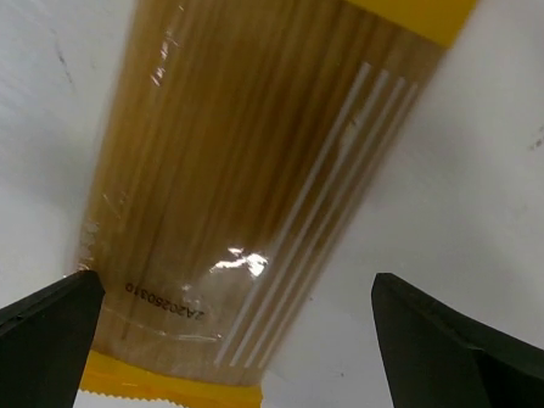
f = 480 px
Estimate the distance between the camera and the point at column 1, row 398. Roughly is fine. Say it as you would aloud. Ninety millimetres.
How far is the point at column 102, row 94 from where the picture was taken? Roughly is fine. Say it as you would aloud. One hundred forty-one millimetres.
Find the difference in distance from the camera, the point at column 402, row 230 versus the point at column 188, row 39. Roughly is fine. Say it as you would aloud. Sixty-four millimetres.
From where this photo was taken, how far away is the point at column 530, row 179? Roughly is fine. Say it as you would aloud. One hundred seventy-eight millimetres.
